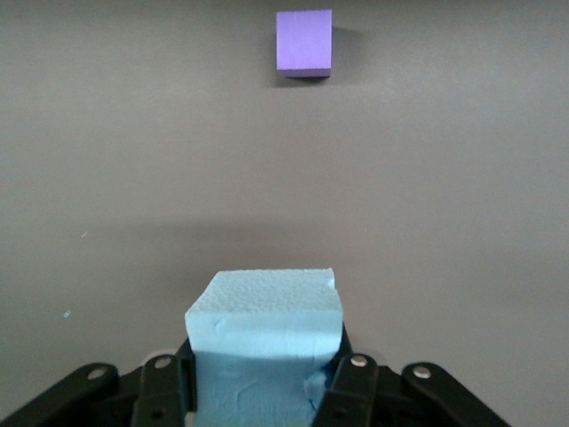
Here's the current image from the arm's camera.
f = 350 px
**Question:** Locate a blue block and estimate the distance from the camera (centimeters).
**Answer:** (266, 343), 15 cm

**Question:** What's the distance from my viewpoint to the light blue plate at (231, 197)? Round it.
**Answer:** This image doesn't seem to have a light blue plate in it.

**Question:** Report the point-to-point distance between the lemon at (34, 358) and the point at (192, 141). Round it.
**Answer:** I can't answer that: there isn't a lemon in the photo.

